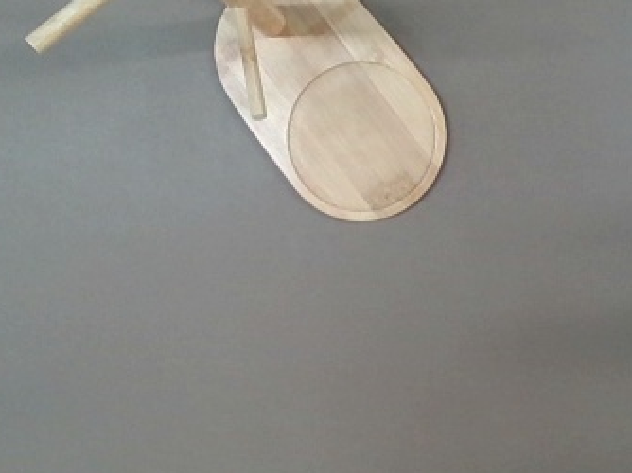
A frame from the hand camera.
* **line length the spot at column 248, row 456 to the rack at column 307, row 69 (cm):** 33.6
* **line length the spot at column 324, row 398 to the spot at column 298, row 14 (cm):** 32.0
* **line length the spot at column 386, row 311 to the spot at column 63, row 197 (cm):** 28.9
